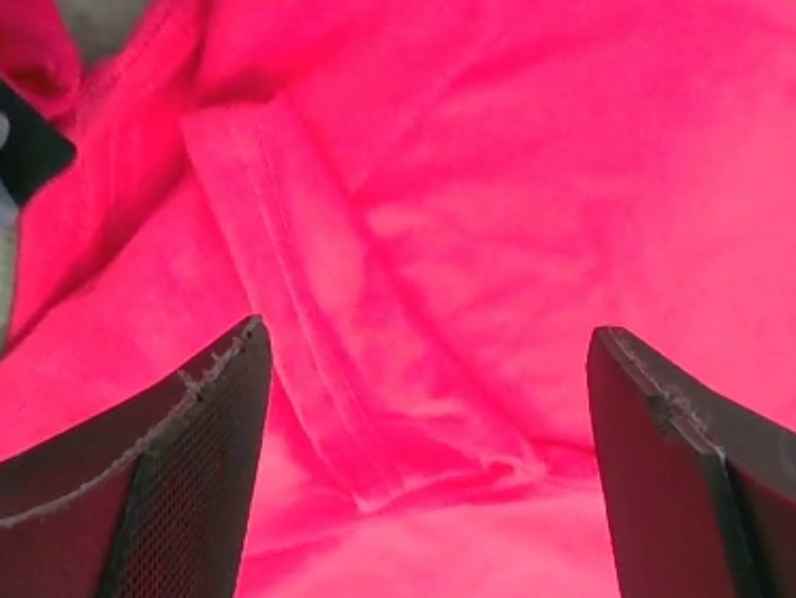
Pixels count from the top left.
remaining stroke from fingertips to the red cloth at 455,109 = 5.1 inches
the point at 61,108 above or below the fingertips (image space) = above
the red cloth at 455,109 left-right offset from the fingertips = right: 0.2 inches
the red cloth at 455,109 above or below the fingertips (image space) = above
